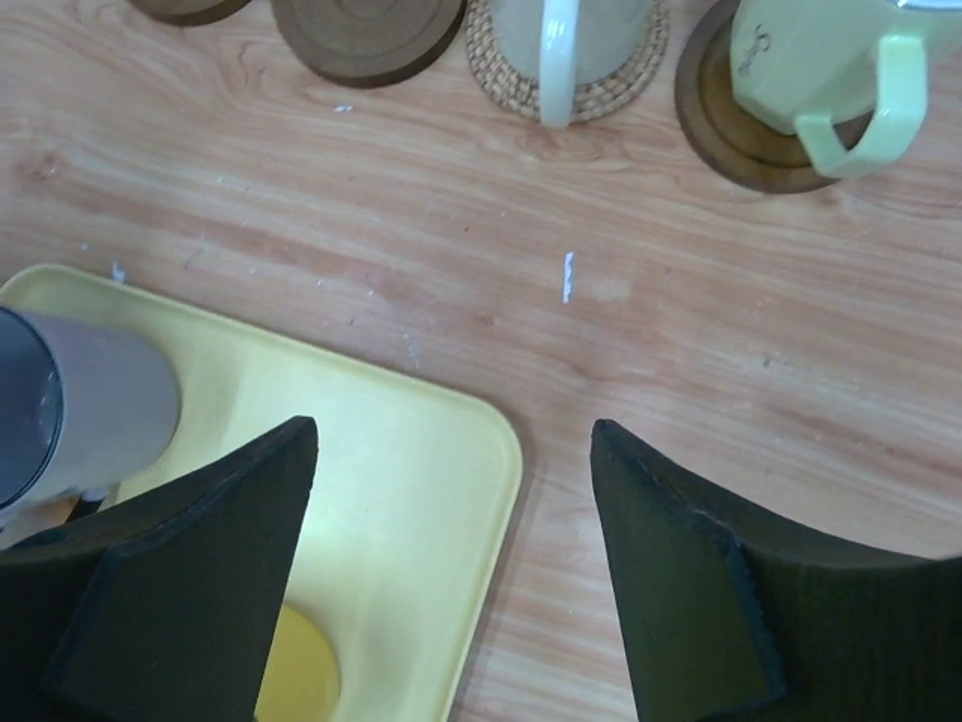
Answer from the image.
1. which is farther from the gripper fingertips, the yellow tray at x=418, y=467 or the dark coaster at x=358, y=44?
dark coaster
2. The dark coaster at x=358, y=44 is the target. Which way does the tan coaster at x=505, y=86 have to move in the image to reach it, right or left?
left
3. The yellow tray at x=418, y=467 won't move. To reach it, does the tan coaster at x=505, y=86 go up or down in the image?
down
